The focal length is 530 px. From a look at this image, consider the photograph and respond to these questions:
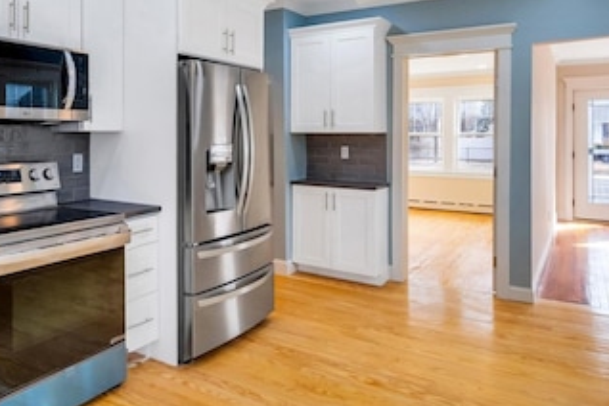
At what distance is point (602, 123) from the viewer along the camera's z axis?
794 cm

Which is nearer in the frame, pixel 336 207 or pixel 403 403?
pixel 403 403

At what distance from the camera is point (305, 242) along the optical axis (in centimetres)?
494

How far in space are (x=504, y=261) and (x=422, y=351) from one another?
139cm

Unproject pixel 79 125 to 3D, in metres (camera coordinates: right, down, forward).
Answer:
(-1.27, -0.44, 2.81)

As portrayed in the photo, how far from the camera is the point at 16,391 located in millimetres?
2258

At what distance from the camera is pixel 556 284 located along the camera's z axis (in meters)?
5.01

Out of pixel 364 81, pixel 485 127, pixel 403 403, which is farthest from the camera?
pixel 485 127

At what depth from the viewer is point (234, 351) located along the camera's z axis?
3351mm

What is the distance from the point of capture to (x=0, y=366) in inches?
85.3

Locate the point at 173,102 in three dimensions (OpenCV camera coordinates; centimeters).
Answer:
(-74, -57, 285)

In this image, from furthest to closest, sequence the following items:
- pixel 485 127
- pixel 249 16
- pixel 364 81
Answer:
pixel 485 127 → pixel 364 81 → pixel 249 16

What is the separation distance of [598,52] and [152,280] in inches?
270

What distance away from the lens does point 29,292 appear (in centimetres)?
223

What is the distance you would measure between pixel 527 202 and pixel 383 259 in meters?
1.24

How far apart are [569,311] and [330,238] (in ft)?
6.10

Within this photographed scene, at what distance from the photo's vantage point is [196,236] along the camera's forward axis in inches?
119

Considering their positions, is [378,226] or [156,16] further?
[378,226]

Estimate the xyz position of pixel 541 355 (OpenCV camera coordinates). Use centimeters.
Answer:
(138, 87, 347)

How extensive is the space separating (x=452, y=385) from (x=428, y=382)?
125 millimetres

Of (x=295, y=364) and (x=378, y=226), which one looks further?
(x=378, y=226)

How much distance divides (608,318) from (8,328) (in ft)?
12.7

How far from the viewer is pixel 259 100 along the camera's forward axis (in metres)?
3.43
